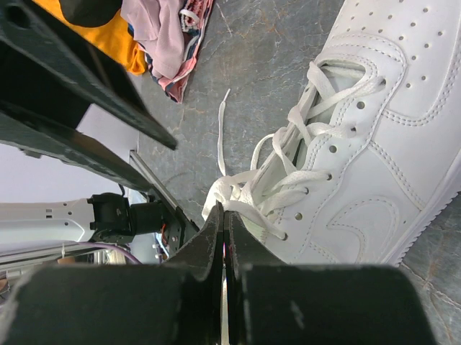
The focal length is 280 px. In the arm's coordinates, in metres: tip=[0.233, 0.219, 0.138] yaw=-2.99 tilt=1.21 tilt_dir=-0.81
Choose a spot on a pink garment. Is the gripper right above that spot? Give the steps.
Pink garment: at (154, 21)
Spot straight below the gripper: (363, 199)
Error right in the image ≈ -0.321 m
Error up in the image ≈ 0.274 m
Image right, in the arm's axes = (cos(yaw), sin(yaw)) = (cos(-2.99), sin(-2.99)) = (-0.989, -0.151)
Image up, in the arm's axes = (-sin(yaw), cos(yaw)) = (0.151, -0.989)
Move = error right × image right + error up × image up = -0.321 × (-0.989, -0.151) + 0.274 × (0.151, -0.989) = (0.359, -0.223) m
New position = tip + move = (0.233, 0.219) + (0.359, -0.223) = (0.592, -0.004) m
Length of the move = √(0.359² + (-0.223)²) = 0.423 m
Lined up (within 0.02 m)? 0.423 ≥ 0.02, so no
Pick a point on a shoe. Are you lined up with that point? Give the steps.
Shoe: at (362, 168)
Spot straight below the gripper: (363, 199)
Error right in the image ≈ 0.043 m
Error up in the image ≈ 0.022 m
Image right, in the arm's axes = (cos(yaw), sin(yaw)) = (cos(-2.99), sin(-2.99)) = (-0.989, -0.151)
Image up, in the arm's axes = (-sin(yaw), cos(yaw)) = (0.151, -0.989)
Move = error right × image right + error up × image up = 0.043 × (-0.989, -0.151) + 0.022 × (0.151, -0.989) = (-0.039, -0.028) m
New position = tip + move = (0.233, 0.219) + (-0.039, -0.028) = (0.194, 0.191) m
Length of the move = √((-0.039)² + (-0.028)²) = 0.048 m
Lined up (within 0.02 m)? 0.048 ≥ 0.02, so no
